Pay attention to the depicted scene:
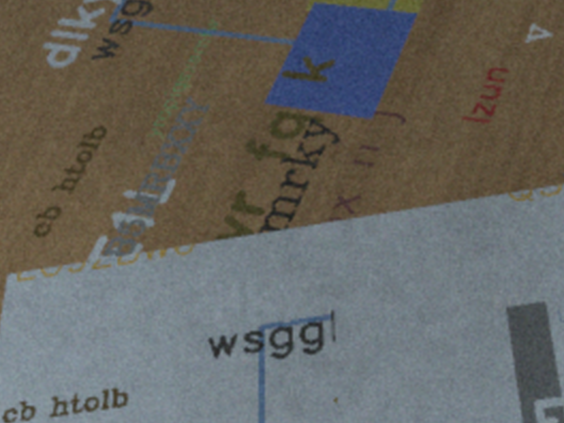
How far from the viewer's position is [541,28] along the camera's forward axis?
301 millimetres

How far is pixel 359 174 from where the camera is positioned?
28.6cm

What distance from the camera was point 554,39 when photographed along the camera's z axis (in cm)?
29.7

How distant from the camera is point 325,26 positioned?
12.76 inches
